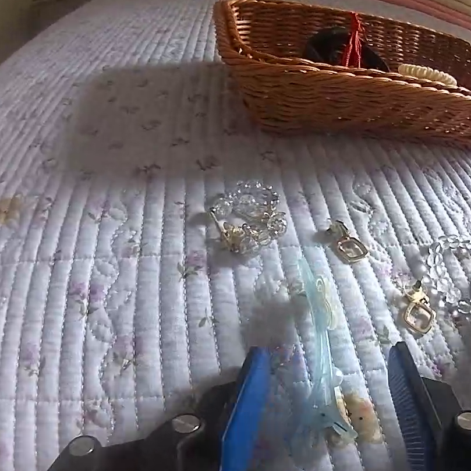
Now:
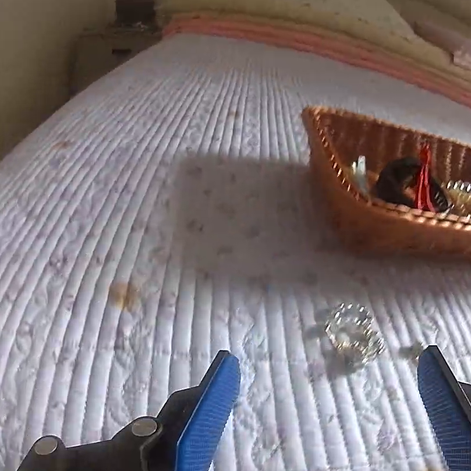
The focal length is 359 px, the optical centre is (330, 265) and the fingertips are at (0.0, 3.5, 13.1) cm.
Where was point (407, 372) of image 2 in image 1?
[323, 261]
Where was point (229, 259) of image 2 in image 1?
[117, 155]
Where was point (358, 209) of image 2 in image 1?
[262, 74]
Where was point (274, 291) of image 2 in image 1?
[160, 179]
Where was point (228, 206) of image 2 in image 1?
[131, 107]
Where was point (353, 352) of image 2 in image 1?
[242, 237]
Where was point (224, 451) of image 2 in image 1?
[70, 369]
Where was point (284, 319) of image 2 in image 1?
[166, 208]
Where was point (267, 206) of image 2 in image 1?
[175, 100]
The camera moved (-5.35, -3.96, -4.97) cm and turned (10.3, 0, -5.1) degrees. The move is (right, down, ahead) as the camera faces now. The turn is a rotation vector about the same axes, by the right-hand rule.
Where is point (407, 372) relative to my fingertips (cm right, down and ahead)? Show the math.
Match in image 1: (323, 261)
Lens distortion: small
With the camera's turn undone = (323, 261) rotated by (-10.3, 0, 5.1) degrees = (320, 325)
Shift in x = 320 - 407 = -87 px
Pixels from centre = 320 - 330 = -10 px
Depth = (focal length * move right - pixels from centre * move ahead) / shift = (359 * (-5.35) - (-10) * (-4.97)) / (-87) = (-1920.65 - 49.7) / (-87) = -1970.35 / (-87) = 22.6 cm
Right of the camera ~ 5.1 cm
Down from the camera ~ 7.0 cm
Offset = (right, down, depth) - fingertips = (5.1, 7.0, 22.6) - (0.0, 3.5, 13.1) = (5.1, 3.5, 9.5) cm
If I closed now, would that point be between the fingertips? no
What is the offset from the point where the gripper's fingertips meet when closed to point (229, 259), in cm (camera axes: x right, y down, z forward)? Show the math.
Match in image 1: (117, 155)
Lens distortion: too large to triangulate
Depth ~ 24.0 cm
Right of the camera = (x - centre x) * depth / focal length = (229 - 330) * 24.0 / 359 = -6.8 cm
Down from the camera = (y - centre y) * depth / focal length = (259 - 265) * 24.0 / 359 = -0.4 cm
Offset = (right, down, depth) - fingertips = (-6.8, -0.4, 24.0) - (0.0, 3.5, 13.1) = (-6.8, -3.9, 10.9) cm
If I closed now, would that point be between the fingertips? no
